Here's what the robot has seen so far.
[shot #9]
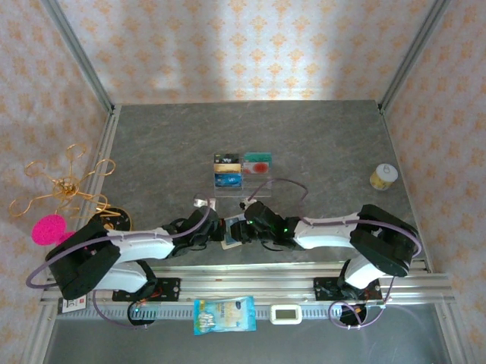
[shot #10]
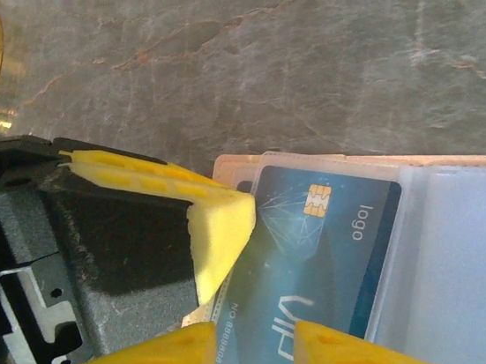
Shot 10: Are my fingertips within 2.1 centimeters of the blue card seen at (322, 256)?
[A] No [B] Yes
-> A
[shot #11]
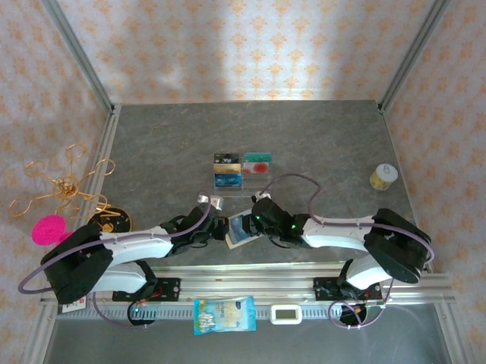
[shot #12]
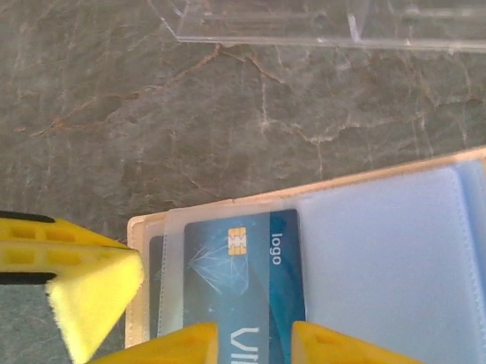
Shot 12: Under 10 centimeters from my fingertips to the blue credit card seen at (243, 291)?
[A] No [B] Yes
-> B
